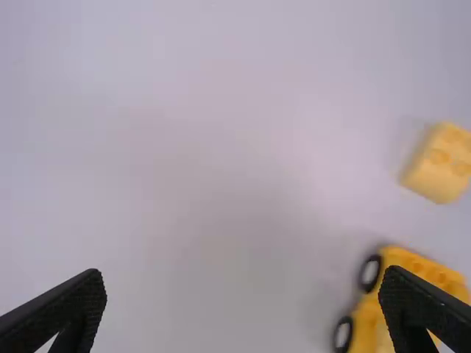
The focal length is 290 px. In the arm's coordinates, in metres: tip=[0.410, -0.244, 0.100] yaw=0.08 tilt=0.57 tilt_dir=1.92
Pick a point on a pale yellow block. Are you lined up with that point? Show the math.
Pale yellow block: at (437, 174)
Spot straight below the gripper: (271, 238)
Error right in the image ≈ 0.112 m
Error up in the image ≈ 0.044 m
Image right, in the arm's axes = (cos(yaw), sin(yaw)) = (cos(0.08), sin(0.08)) = (0.997, 0.080)
Image up, in the arm's axes = (-sin(yaw), cos(yaw)) = (-0.080, 0.997)
Move = error right · image right + error up · image up = 0.112 · (0.997, 0.080) + 0.044 · (-0.080, 0.997) = (0.108, 0.053) m
Target = tip + move = (0.410, -0.244) + (0.108, 0.053) = (0.518, -0.191) m
Length of the move = √(0.108² + 0.053²) = 0.120 m
Lined up (within 0.02 m)? 0.120 ≥ 0.02, so no
